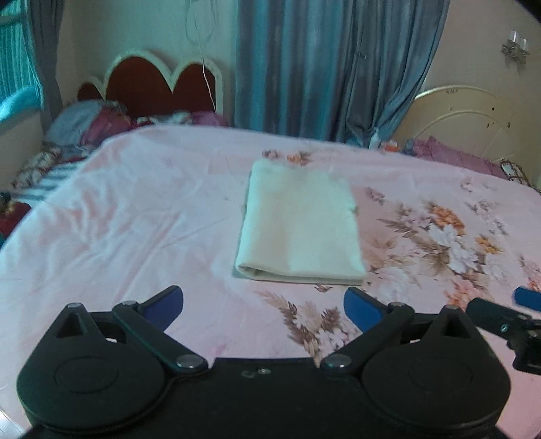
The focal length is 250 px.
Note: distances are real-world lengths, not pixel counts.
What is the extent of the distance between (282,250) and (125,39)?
2.119 meters

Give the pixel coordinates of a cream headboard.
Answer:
(474, 118)

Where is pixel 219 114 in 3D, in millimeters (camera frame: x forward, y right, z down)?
(1678, -363, -759)

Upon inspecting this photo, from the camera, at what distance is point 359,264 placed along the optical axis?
1.195 feet

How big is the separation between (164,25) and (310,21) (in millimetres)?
1032

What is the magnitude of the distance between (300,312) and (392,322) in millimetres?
244

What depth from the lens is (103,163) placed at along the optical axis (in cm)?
53.5

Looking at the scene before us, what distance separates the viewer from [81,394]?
3.5 centimetres

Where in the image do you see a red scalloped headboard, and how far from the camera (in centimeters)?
(152, 84), 156.8 centimeters

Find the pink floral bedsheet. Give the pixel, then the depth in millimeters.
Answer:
(135, 210), 436 millimeters

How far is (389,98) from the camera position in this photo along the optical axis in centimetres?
149.7

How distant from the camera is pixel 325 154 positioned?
0.661 meters

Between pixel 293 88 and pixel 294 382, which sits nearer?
pixel 294 382

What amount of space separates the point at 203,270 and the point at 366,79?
5.520 feet

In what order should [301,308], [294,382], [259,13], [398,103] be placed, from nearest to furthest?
[294,382] → [301,308] → [259,13] → [398,103]

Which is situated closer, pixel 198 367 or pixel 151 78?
pixel 198 367

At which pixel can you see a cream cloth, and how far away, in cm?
(299,223), 41.0 cm

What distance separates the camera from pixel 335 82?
1.449 m

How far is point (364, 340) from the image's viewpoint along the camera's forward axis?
0.230 feet

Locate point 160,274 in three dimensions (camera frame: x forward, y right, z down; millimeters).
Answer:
(337, -161, 79)

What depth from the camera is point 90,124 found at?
4.259ft
